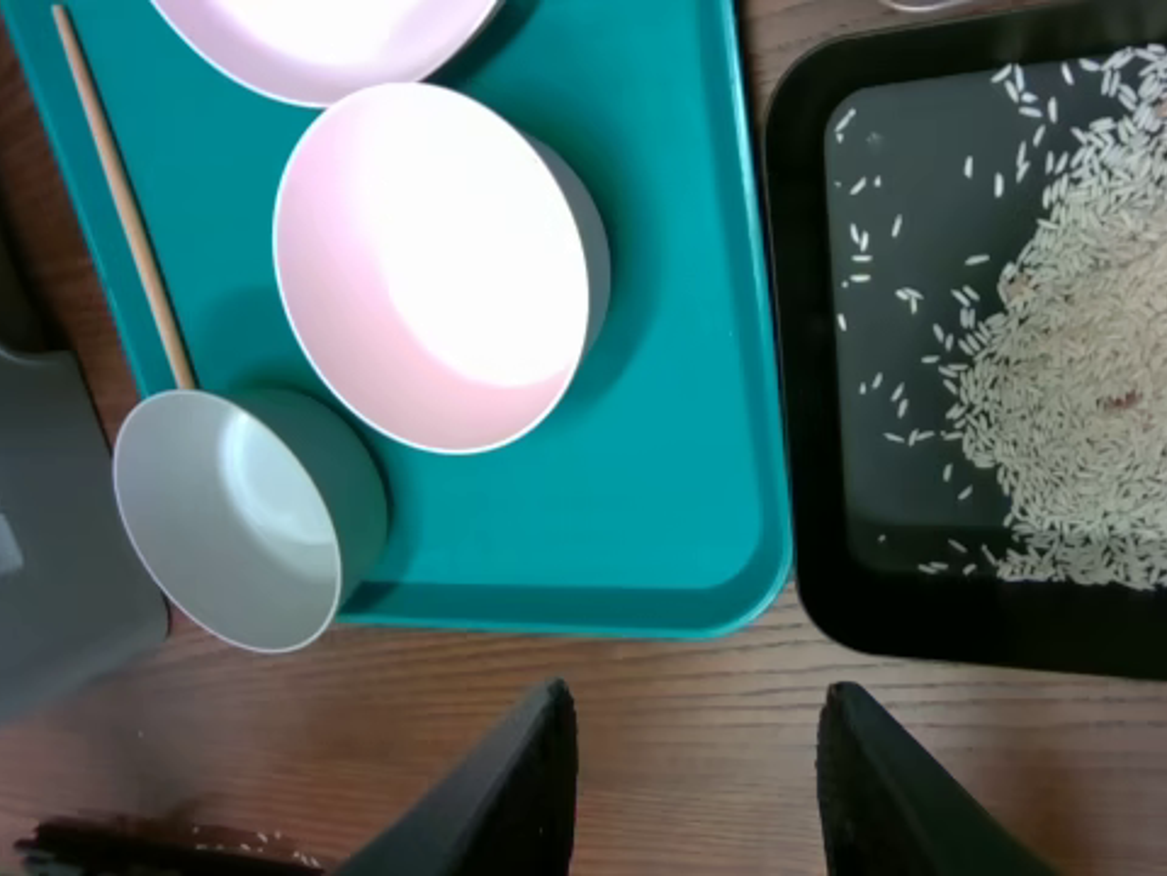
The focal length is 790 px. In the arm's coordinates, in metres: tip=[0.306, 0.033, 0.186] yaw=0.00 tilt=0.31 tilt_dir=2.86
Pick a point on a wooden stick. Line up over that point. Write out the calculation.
Wooden stick: pixel (113, 169)
Spot straight below the gripper: (864, 355)
Gap right in the picture: about -0.328 m
Gap up in the picture: about 0.058 m
Picture right, in the arm's axes = (cos(yaw), sin(yaw)) = (cos(0.00), sin(0.00)) = (1.000, 0.000)
Picture up, in the arm's axes = (-sin(yaw), cos(yaw)) = (0.000, 1.000)
Move = gap right * picture right + gap up * picture up = -0.328 * (1.000, 0.000) + 0.058 * (0.000, 1.000) = (-0.328, 0.058) m
Goal = tip + move = (0.306, 0.033) + (-0.328, 0.058) = (-0.022, 0.091) m
Distance to move = sqrt((-0.328)^2 + 0.058^2) = 0.333 m
Lined up before the move (within 0.02 m)? 0.333 >= 0.02, so no
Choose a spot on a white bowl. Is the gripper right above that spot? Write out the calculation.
White bowl: pixel (307, 49)
Spot straight below the gripper: (864, 355)
Gap right in the picture: about -0.205 m
Gap up in the picture: about 0.100 m
Picture right, in the arm's axes = (cos(yaw), sin(yaw)) = (cos(0.00), sin(0.00)) = (1.000, 0.000)
Picture up, in the arm's axes = (-sin(yaw), cos(yaw)) = (0.000, 1.000)
Move = gap right * picture right + gap up * picture up = -0.205 * (1.000, 0.000) + 0.100 * (0.000, 1.000) = (-0.205, 0.100) m
Goal = tip + move = (0.306, 0.033) + (-0.205, 0.100) = (0.101, 0.133) m
Distance to move = sqrt((-0.205)^2 + 0.100^2) = 0.228 m
Lined up (within 0.02 m)? 0.228 >= 0.02, so no
